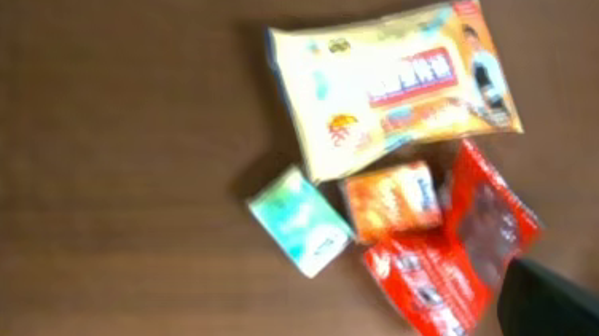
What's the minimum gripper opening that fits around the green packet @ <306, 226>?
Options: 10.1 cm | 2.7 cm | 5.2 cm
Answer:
5.2 cm
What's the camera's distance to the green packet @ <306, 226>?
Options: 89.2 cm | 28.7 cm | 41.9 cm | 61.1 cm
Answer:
41.9 cm
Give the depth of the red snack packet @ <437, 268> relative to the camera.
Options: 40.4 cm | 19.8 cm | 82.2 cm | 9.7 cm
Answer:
40.4 cm
